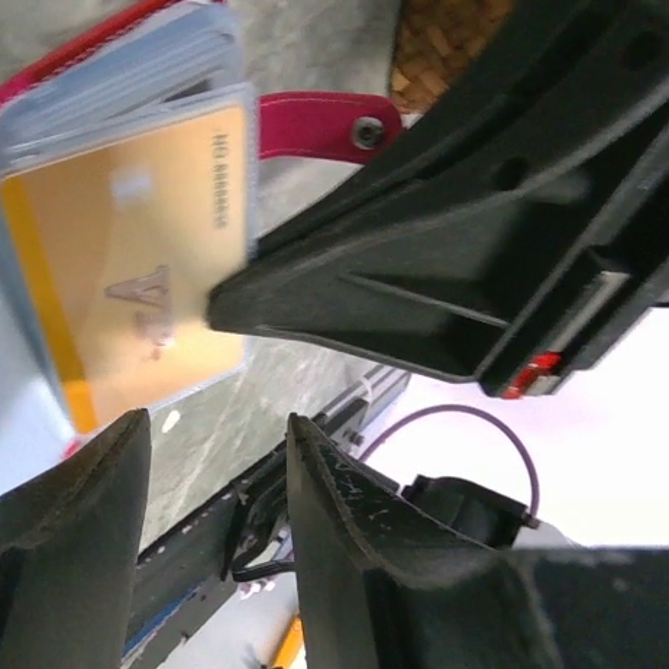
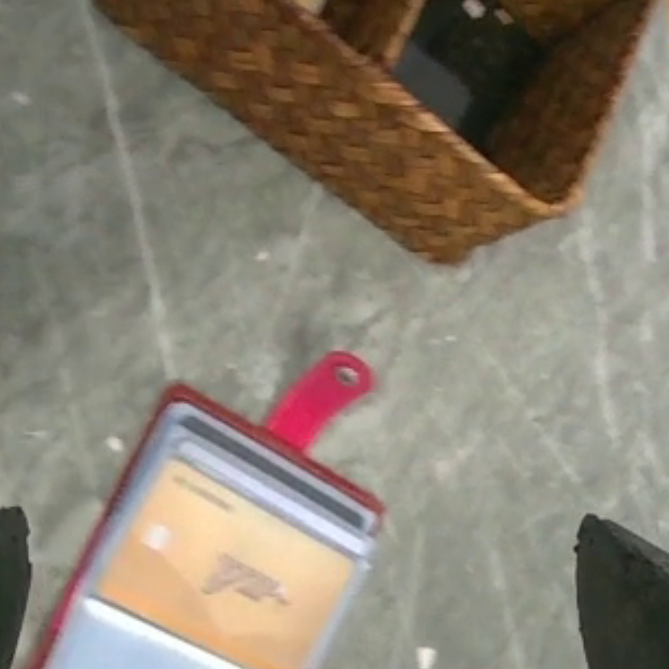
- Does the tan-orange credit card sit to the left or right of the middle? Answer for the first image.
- left
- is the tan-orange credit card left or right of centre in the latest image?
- left
